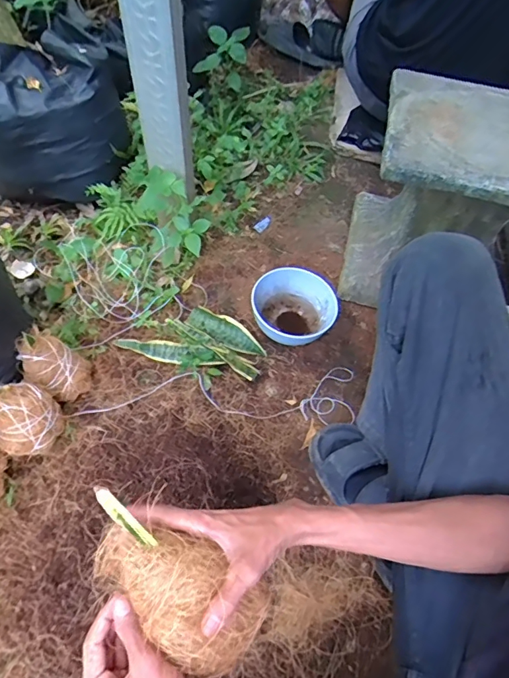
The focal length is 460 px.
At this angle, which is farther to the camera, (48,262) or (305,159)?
(305,159)

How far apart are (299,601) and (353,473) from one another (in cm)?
18.1

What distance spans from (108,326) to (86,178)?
33.8cm

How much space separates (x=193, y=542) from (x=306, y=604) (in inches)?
10.84

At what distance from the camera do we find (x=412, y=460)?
455mm

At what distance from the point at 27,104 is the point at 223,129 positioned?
53.0 cm

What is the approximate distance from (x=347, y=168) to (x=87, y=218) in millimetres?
631

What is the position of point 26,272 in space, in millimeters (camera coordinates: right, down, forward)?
(-433, -126, 875)

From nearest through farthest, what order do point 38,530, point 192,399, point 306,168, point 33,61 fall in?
point 38,530
point 192,399
point 33,61
point 306,168

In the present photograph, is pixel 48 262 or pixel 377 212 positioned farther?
pixel 377 212

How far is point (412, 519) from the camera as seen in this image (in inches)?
16.39

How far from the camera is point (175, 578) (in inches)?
13.74

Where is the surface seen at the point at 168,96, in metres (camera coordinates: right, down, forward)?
(-0.126, -0.358, 0.681)

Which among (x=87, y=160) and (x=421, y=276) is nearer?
(x=421, y=276)

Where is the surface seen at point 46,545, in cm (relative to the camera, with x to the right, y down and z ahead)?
(-28.0, 27.8, 62.1)

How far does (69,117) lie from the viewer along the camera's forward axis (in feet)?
2.743

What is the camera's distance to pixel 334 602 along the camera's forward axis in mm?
587

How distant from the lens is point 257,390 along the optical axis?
0.776 metres

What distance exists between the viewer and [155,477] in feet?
2.175

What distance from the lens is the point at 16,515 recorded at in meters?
0.638

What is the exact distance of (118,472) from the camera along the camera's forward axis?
66.6 cm

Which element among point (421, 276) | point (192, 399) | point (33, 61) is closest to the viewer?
point (421, 276)

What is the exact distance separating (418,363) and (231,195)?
0.746 metres
